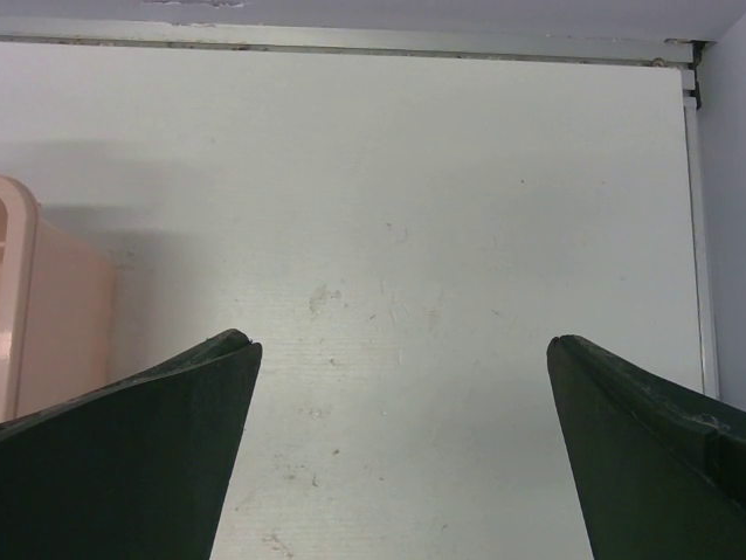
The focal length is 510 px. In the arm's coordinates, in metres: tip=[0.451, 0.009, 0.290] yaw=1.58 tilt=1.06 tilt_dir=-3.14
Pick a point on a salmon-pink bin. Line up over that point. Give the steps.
Salmon-pink bin: pixel (16, 281)
Where the gripper would land: (402, 363)
Error right in the picture ~ -0.228 m
Error up in the picture ~ 0.045 m
Picture right, in the arm's axes = (cos(yaw), sin(yaw)) = (cos(1.58), sin(1.58)) = (-0.009, 1.000)
Picture up, in the arm's axes = (-sin(yaw), cos(yaw)) = (-1.000, -0.009)
Move = error right * picture right + error up * picture up = -0.228 * (-0.009, 1.000) + 0.045 * (-1.000, -0.009) = (-0.043, -0.228) m
Target = tip + move = (0.451, 0.009) + (-0.043, -0.228) = (0.408, -0.219) m
Length of the move = sqrt((-0.043)**2 + (-0.228)**2) = 0.232 m
Already lined up (within 0.02 m)? 0.232 >= 0.02, so no
